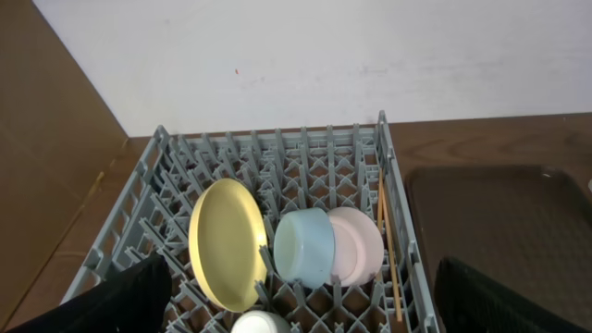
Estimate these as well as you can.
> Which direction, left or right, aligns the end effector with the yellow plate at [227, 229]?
left
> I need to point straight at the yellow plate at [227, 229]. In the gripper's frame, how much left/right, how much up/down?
left 10.6 centimetres / down 20.8 centimetres
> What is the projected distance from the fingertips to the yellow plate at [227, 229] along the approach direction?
about 28.8 centimetres
